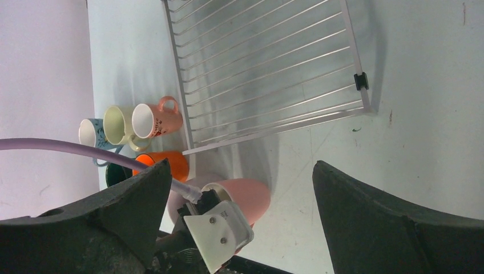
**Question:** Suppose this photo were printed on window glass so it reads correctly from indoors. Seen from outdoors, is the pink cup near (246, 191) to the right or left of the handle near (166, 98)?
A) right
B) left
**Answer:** B)

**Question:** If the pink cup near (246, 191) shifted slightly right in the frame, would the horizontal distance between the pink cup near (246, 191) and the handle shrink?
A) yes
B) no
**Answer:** B)

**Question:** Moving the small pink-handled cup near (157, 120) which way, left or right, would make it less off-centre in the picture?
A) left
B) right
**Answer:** B)

